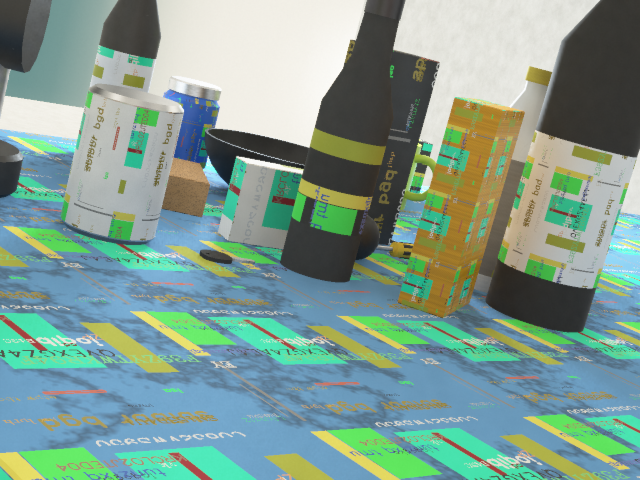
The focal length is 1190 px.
Input: I want to know how far the box at (259, 203) is from the camera.
1: 220 cm
2: 101 cm
3: 483 cm
4: 1057 cm
Output: 2
Input: How far into the scene is the surface at (410, 194), counting from the camera?
1: 143 cm
2: 256 cm
3: 458 cm
4: 821 cm
Output: 1
Input: distance from camera to the bottle at (345, 154)?
1: 93 cm
2: 949 cm
3: 438 cm
4: 202 cm
Output: 1
Input: If you measured straight from the bottle at (345, 154) to the surface at (381, 256) with a ruler, what would you get?
1: 13 cm
2: 20 cm
3: 32 cm
Output: 2
Input: Please report the distance between the lens and the surface at (381, 256).
1: 228 cm
2: 112 cm
Output: 2
Input: What is the depth value of the can at (121, 164)?
1: 141 cm
2: 55 cm
3: 34 cm
4: 88 cm
Output: 4
Input: What distance separates the surface at (247, 362) from the camera?
1: 69 cm
2: 33 cm
Output: 1
